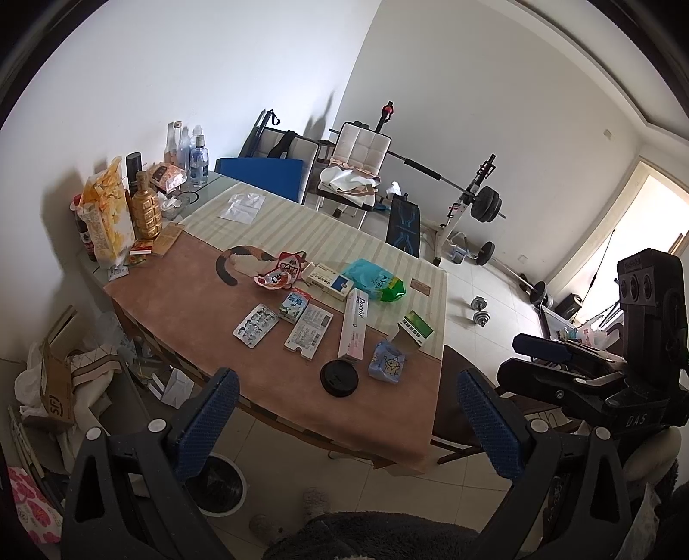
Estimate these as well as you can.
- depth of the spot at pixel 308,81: 137.2 cm
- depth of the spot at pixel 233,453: 91.7 cm
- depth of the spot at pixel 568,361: 16.0 cm
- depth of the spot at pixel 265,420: 61.8 cm
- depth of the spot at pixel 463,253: 248.1 cm
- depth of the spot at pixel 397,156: 202.8 cm
